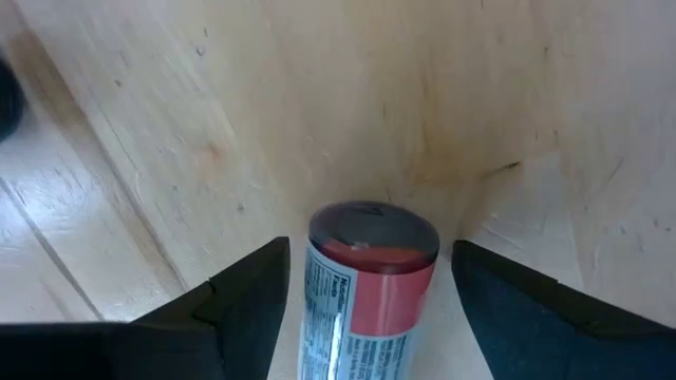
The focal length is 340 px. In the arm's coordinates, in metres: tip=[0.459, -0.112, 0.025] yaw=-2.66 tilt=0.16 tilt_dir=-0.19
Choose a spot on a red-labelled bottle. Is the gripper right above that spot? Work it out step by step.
Red-labelled bottle: pixel (364, 290)
Where the gripper would land: (372, 252)
Offset right in the image ≈ 0.000 m
Offset up in the image ≈ 0.004 m
Image right, in the arm's axes = (cos(yaw), sin(yaw)) = (cos(-2.66), sin(-2.66)) = (-0.886, -0.463)
Image up, in the arm's axes = (-sin(yaw), cos(yaw)) = (0.463, -0.886)
Move = offset right · image right + offset up · image up = 0.000 · (-0.886, -0.463) + 0.004 · (0.463, -0.886) = (0.002, -0.004) m
New position = tip + move = (0.459, -0.112) + (0.002, -0.004) = (0.461, -0.116) m
Length of the move = √(0.002² + (-0.004)²) = 0.004 m
Lined up (within 0.02 m)? 0.004 < 0.02, so yes
